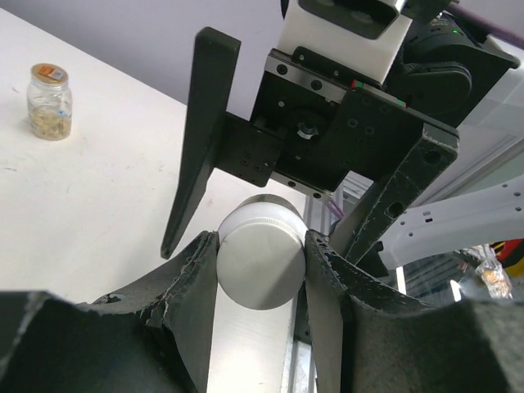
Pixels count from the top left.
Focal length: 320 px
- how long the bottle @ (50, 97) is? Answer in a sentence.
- The actual length of the bottle @ (50, 97) is close to 10.1cm.
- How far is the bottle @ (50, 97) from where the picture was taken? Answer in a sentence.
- The bottle @ (50, 97) has a depth from the camera of 40.1cm.
